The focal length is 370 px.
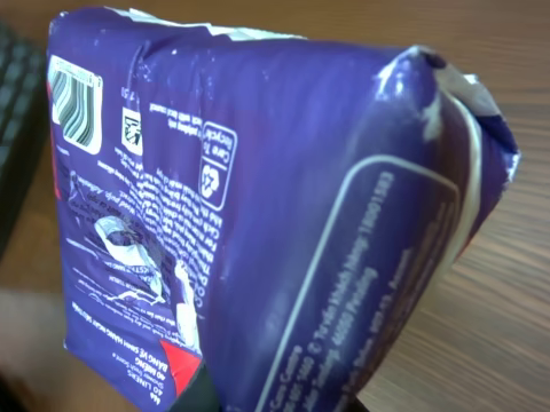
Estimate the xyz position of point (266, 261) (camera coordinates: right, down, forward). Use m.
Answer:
(-0.001, 0.010, 0.064)

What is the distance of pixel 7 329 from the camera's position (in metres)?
0.47

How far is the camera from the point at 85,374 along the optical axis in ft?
1.32

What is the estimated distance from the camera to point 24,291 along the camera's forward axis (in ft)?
1.56

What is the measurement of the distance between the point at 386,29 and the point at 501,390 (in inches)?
12.14

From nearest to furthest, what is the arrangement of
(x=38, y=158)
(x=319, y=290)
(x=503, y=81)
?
1. (x=319, y=290)
2. (x=503, y=81)
3. (x=38, y=158)

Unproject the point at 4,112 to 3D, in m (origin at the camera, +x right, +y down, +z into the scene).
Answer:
(-0.341, -0.117, 0.456)

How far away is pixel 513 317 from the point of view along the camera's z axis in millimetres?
258

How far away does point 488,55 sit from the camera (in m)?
0.30

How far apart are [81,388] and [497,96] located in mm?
494

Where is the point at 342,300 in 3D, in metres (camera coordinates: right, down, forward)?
(0.011, 0.015, 0.059)

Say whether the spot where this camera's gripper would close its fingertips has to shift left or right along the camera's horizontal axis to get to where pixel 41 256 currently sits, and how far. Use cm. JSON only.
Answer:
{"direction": "left", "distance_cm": 30.2}

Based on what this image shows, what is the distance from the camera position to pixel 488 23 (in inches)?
12.16

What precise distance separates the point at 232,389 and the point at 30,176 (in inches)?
22.42

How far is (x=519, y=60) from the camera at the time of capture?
0.29 m

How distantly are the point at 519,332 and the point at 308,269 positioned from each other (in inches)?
10.44

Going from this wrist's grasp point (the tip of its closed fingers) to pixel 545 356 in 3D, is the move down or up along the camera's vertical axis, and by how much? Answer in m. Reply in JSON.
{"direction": "down", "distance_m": 0.065}

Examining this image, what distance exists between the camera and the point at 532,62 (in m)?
0.29

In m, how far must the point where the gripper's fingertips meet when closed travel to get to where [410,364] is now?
0.23

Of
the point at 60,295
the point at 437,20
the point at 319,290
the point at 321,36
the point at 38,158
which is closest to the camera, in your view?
the point at 319,290

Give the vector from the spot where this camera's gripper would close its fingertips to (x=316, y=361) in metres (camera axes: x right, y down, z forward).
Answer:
(0.009, -0.009, -0.034)

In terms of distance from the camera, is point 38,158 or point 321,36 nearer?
point 321,36

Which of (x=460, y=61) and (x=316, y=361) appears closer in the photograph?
(x=316, y=361)

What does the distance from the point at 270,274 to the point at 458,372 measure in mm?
263

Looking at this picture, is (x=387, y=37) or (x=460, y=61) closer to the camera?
(x=460, y=61)

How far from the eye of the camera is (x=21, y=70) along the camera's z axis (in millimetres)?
460

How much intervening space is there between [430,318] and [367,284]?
0.25m
